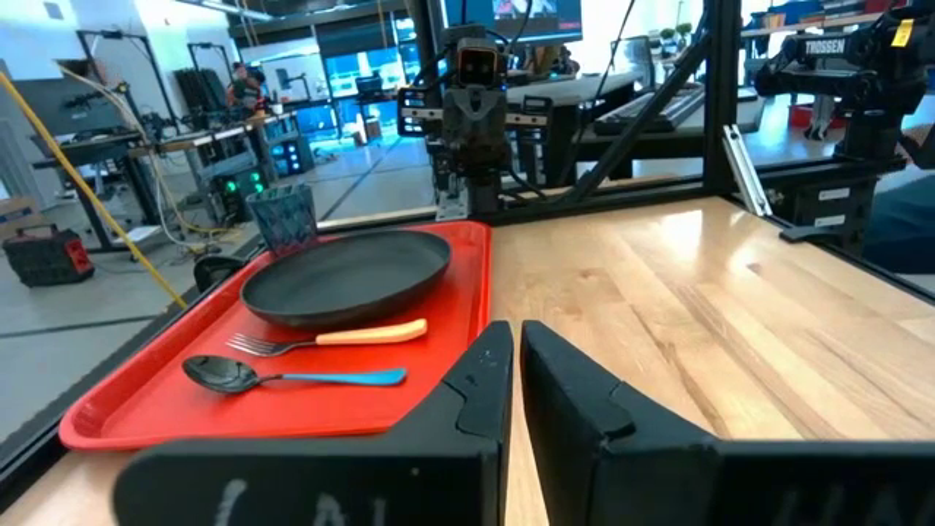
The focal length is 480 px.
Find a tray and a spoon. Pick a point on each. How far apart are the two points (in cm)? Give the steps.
Tray: pixel (143, 409), depth ~ 42.4 cm
Spoon: pixel (219, 373), depth ~ 41.7 cm
Difference across the image ~ 8.1 cm
Depth difference = 42.4 - 41.7 = 0.7 cm
Total distance = sqrt(difference across the image**2 + depth difference**2) = sqrt(8.1**2 + 0.7**2) = 8.1 cm
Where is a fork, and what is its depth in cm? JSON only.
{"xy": [406, 330], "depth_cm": 46.0}
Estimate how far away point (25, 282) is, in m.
3.71
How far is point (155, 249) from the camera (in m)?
4.00
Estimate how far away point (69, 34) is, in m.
4.28
